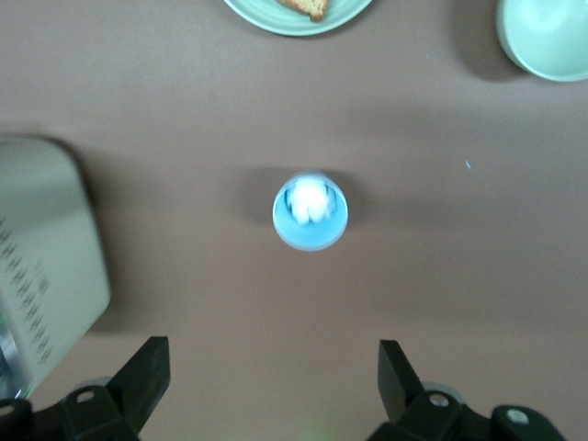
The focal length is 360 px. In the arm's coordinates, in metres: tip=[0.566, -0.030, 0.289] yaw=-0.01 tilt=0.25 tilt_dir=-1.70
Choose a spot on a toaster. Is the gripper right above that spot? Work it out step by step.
Toaster: pixel (46, 266)
Going straight down, the gripper lands at: (294, 204)
Error right in the picture ≈ -0.254 m
Error up in the picture ≈ -0.043 m
Picture right, in the arm's axes = (cos(yaw), sin(yaw)) = (cos(-0.01), sin(-0.01)) = (1.000, -0.010)
Picture up, in the arm's axes = (-sin(yaw), cos(yaw)) = (0.010, 1.000)
Move = error right × picture right + error up × picture up = -0.254 × (1.000, -0.010) + (-0.043) × (0.010, 1.000) = (-0.254, -0.040) m
New position = tip + move = (0.566, -0.030) + (-0.254, -0.040) = (0.312, -0.070) m
Distance to move = √((-0.254)² + (-0.040)²) = 0.257 m
Lined up (within 0.02 m)? 0.257 ≥ 0.02, so no
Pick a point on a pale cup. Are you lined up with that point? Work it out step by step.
Pale cup: pixel (311, 211)
Going straight down, the gripper lands at: (294, 204)
Error right in the picture ≈ 0.021 m
Error up in the picture ≈ -0.009 m
Picture right, in the arm's axes = (cos(yaw), sin(yaw)) = (cos(-0.01), sin(-0.01)) = (1.000, -0.010)
Picture up, in the arm's axes = (-sin(yaw), cos(yaw)) = (0.010, 1.000)
Move = error right × picture right + error up × picture up = 0.021 × (1.000, -0.010) + (-0.009) × (0.010, 1.000) = (0.021, -0.009) m
New position = tip + move = (0.566, -0.030) + (0.021, -0.009) = (0.587, -0.039) m
Distance to move = √(0.021² + (-0.009)²) = 0.023 m
Lined up (within 0.02 m)? 0.023 ≥ 0.02, so no
